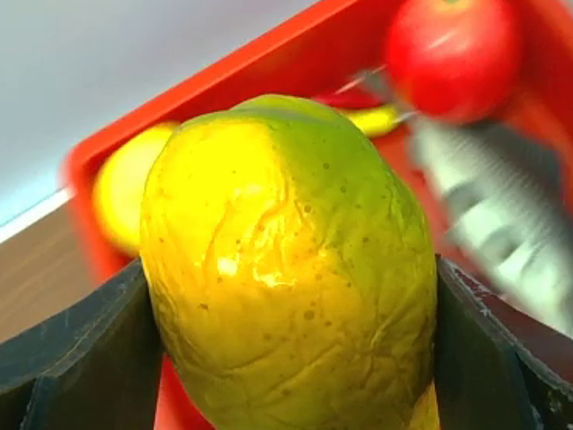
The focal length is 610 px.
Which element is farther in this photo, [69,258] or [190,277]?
[69,258]

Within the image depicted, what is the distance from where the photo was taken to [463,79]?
0.33 metres

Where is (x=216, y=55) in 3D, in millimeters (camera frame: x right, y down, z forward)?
(-49, -113, 430)

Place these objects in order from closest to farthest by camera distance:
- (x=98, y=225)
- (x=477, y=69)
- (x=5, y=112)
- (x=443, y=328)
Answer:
(x=443, y=328) → (x=477, y=69) → (x=98, y=225) → (x=5, y=112)

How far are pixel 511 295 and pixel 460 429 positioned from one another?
0.23 m

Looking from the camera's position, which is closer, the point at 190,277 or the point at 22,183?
the point at 190,277

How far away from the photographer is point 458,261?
1.146 ft

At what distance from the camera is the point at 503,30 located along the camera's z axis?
0.32m

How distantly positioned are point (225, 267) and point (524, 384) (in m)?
0.05

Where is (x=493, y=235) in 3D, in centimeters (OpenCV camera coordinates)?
(11.1, 1.1, 32.6)

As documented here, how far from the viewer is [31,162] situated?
0.44 metres

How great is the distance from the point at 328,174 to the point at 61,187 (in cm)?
39.2

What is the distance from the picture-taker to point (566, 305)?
31.0 centimetres

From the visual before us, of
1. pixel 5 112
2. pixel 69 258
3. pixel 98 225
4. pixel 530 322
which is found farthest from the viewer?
pixel 69 258

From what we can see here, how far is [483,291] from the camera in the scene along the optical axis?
12.0 centimetres

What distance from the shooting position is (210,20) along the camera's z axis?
39.9 cm

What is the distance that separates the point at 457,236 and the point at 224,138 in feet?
0.84

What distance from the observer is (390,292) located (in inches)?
4.44

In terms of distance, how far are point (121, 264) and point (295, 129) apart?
0.25m

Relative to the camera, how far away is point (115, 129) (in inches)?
14.22

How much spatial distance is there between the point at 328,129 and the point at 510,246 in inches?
9.13

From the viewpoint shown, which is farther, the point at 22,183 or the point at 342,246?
the point at 22,183

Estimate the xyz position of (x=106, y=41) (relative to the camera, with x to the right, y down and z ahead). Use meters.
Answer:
(-0.110, -0.106, 0.373)
